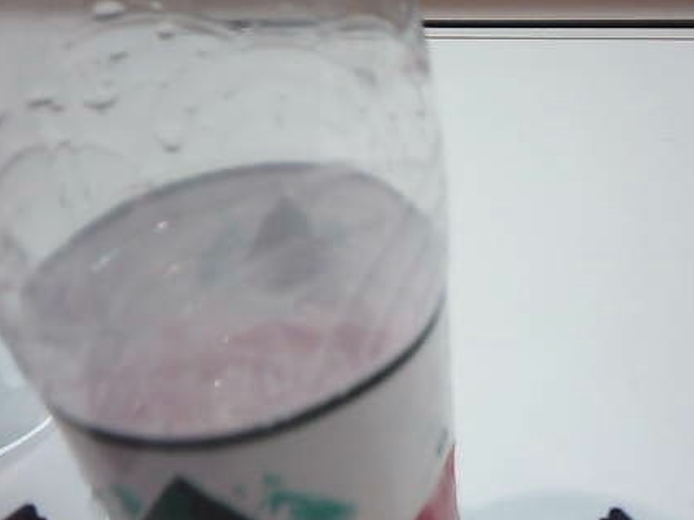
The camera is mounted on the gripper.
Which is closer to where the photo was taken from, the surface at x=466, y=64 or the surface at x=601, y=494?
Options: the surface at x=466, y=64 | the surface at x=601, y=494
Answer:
the surface at x=601, y=494
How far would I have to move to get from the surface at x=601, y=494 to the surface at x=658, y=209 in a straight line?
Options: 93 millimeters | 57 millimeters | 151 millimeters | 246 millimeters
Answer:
151 millimeters
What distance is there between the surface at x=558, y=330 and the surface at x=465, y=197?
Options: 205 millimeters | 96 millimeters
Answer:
96 millimeters
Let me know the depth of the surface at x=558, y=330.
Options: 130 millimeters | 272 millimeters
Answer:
272 millimeters
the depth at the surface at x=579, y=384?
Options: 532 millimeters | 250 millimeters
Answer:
250 millimeters
